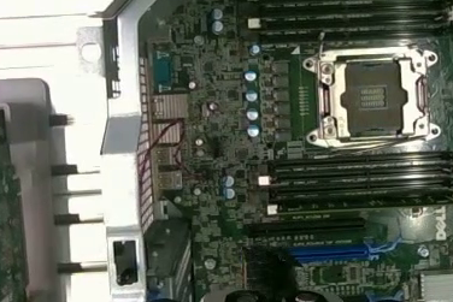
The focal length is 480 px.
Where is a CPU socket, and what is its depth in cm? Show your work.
Pixel: (374, 102)
Edges: (319, 100), (427, 95)
Span in the image = √((427 - 319)² + (100 - 95)²) = 108 px
Physical span ≈ 8.2 cm
Distance from the camera = focal length · physical span / span in the image = 480 · 8.2 / 108 = 36.4 cm
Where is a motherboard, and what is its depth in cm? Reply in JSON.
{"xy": [352, 129], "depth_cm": 35.6}
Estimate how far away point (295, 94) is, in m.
0.357
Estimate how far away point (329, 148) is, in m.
0.358
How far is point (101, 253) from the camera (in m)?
0.380
